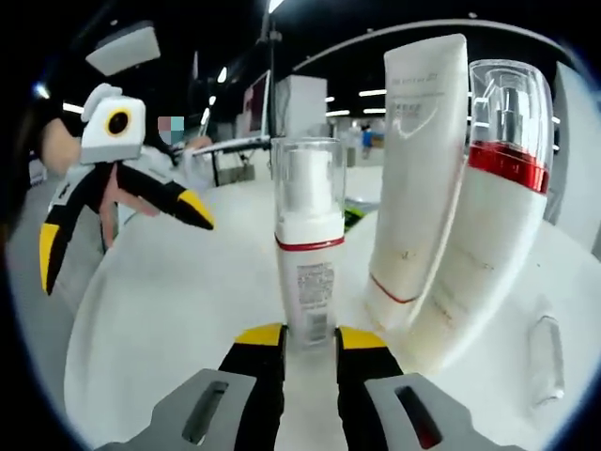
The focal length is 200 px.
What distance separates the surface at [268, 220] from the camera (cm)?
30.2 cm.
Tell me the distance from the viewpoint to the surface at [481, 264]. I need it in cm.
5.6 cm.
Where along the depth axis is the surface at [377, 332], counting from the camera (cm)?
12.5 cm.
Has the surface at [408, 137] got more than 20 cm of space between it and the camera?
No.
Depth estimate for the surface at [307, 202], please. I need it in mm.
69 mm.
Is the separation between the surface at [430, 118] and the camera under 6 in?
Yes.
